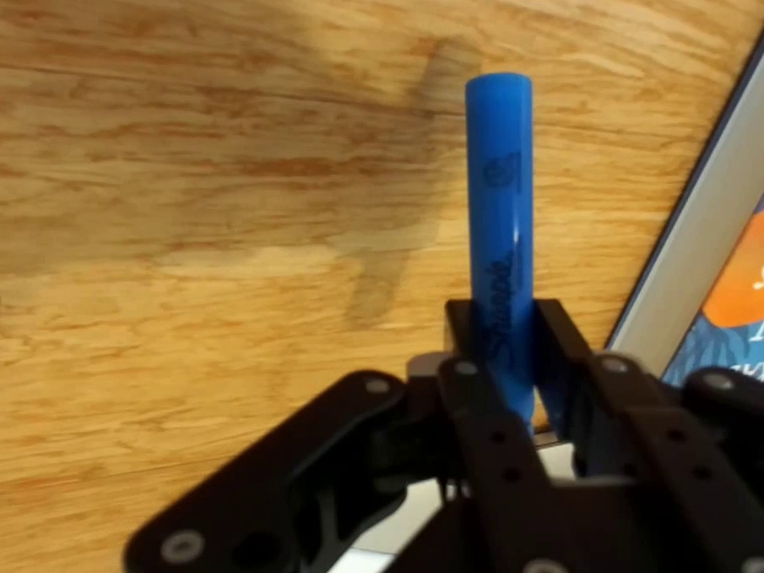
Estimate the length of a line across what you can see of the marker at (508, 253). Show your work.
Actual size ≈ 1.6 cm
Edges: (470, 254), (533, 253)
Size in the image = √((533 - 470)² + (254 - 253)²) = 63 px
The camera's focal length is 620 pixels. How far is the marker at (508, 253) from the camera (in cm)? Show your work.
Distance = focal length × actual size / size in the image = 620 × 1.6 / 63 = 15.7 cm
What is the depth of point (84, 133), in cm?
15.2
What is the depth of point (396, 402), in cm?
11.6
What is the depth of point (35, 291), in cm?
16.8
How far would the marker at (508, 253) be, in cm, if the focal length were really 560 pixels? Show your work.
Distance = focal length × actual size / size in the image = 560 × 1.6 / 63 = 14.2 cm
